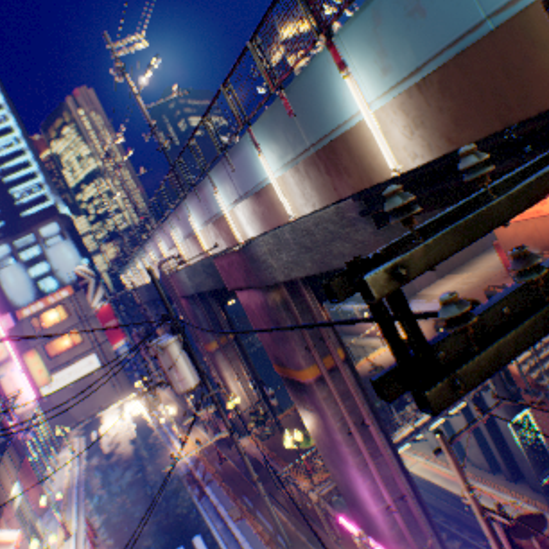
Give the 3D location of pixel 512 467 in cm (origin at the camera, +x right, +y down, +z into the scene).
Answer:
(1076, 849, 2747)

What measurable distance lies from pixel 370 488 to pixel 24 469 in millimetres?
25425

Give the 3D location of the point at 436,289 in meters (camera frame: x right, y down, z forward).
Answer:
(10.82, 0.73, 38.89)

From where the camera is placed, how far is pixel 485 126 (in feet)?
24.2

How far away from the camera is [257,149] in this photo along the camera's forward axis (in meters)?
14.1

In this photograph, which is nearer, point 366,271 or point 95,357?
point 366,271

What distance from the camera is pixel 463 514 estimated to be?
94.4 feet

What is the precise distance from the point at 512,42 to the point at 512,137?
5141mm

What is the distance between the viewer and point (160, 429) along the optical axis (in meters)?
41.6

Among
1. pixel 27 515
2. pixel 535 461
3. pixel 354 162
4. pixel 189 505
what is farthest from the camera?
pixel 27 515

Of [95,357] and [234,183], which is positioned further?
[95,357]

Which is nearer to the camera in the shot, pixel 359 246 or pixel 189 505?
pixel 359 246

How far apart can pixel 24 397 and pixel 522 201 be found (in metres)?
39.6

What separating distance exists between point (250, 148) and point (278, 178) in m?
1.28

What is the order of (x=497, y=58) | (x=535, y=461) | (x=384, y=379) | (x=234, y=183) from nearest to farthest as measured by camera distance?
1. (x=384, y=379)
2. (x=497, y=58)
3. (x=234, y=183)
4. (x=535, y=461)

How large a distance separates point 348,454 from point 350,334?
20593 mm

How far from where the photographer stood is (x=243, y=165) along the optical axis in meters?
15.6

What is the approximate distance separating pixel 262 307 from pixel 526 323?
52.3ft

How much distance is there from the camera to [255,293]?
17.9 metres

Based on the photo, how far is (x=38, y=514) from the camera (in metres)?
35.3

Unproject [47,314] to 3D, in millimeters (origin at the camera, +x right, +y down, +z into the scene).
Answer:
(-23695, 3796, 60313)

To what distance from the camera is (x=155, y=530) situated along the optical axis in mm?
26289

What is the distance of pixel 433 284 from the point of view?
40.7 meters
